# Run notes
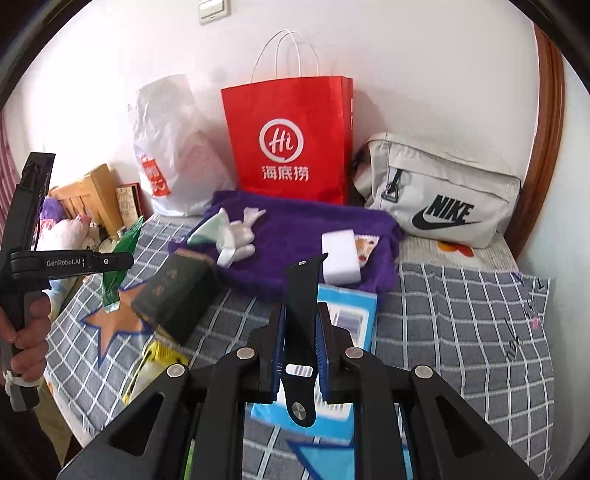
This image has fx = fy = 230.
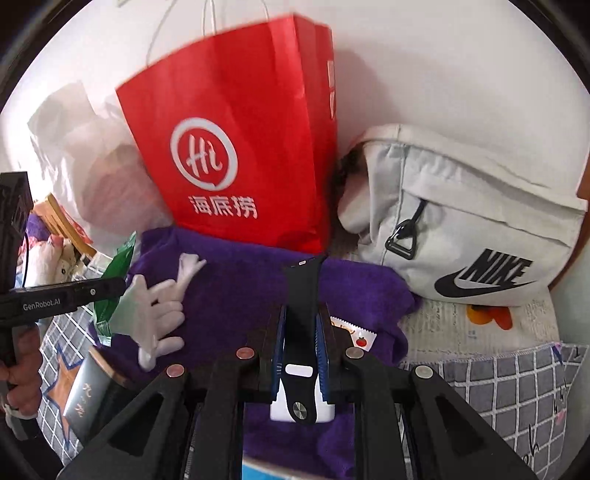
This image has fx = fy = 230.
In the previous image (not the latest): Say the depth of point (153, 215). 51.8 centimeters.
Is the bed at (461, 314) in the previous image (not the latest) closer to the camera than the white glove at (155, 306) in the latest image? No.
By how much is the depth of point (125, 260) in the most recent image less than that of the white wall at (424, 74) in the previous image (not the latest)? 12.2 centimeters.
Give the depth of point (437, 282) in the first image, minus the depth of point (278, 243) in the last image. 4.3 centimeters.
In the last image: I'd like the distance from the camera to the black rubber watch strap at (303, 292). 12.4 centimeters.
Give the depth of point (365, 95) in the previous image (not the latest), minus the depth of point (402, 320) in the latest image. 14.6 centimeters.
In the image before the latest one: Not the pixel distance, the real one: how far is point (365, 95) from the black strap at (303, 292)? 44.6 centimeters.
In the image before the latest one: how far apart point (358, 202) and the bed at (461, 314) 29.7 centimeters.
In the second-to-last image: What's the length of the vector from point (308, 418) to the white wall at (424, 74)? 54.9 centimeters.
